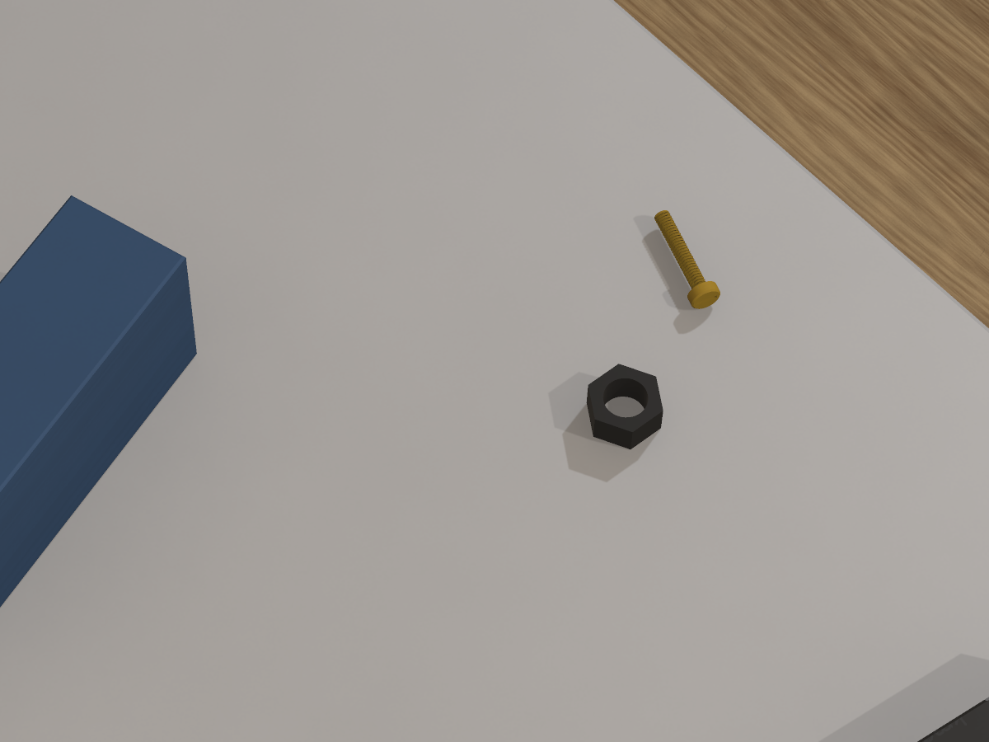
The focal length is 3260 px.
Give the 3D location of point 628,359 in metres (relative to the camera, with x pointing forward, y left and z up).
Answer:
(0.770, -0.032, 0.003)

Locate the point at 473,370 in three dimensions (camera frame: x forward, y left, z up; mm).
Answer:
(767, 5, 0)

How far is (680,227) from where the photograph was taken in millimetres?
789

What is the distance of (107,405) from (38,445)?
0.029 m

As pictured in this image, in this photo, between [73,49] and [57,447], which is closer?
[57,447]

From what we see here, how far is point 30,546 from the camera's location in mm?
731

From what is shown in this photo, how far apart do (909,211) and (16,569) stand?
1.133 meters

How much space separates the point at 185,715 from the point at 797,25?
1.203m

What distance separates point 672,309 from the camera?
30.59 inches

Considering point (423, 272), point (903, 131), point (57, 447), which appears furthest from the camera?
point (903, 131)

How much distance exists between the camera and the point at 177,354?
756mm

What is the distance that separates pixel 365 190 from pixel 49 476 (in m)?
0.119

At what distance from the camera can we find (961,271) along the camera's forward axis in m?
1.785

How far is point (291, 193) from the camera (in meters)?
0.792

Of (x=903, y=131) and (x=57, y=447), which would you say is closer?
(x=57, y=447)

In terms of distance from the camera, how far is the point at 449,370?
2.517ft

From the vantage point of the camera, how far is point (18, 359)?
0.716 m
